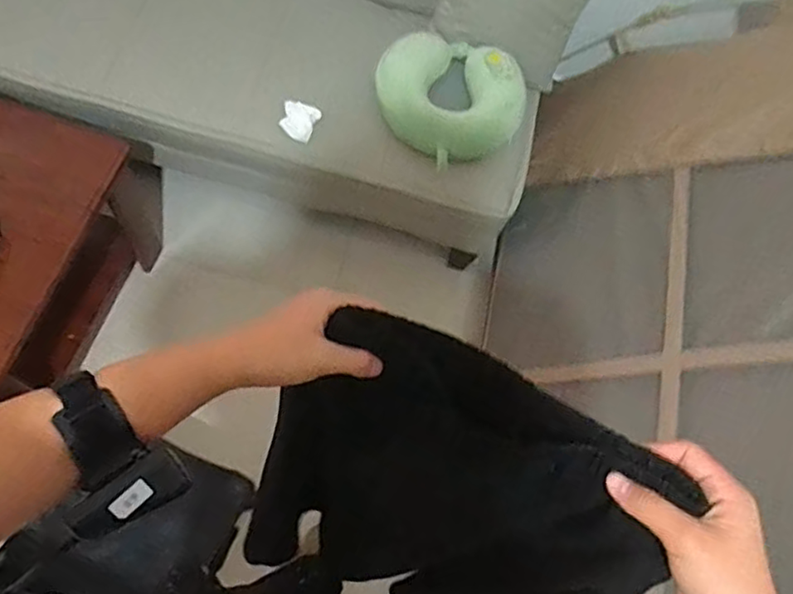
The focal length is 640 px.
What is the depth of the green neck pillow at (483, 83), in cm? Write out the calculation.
Edges: (376, 98), (527, 98)
Physical span ≈ 30.0 cm
Span in the image = 527 - 376 = 151 px
Depth = focal length * physical span / span in the image = 640 * 30.0 / 151 = 127.2 cm
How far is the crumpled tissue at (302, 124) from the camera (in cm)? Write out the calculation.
Edges: (283, 104), (321, 117)
Physical span ≈ 8.1 cm
Span in the image = sqrt((321 - 283)^2 + (117 - 104)^2) = 40 px
Depth = focal length * physical span / span in the image = 640 * 8.1 / 40 = 129.6 cm
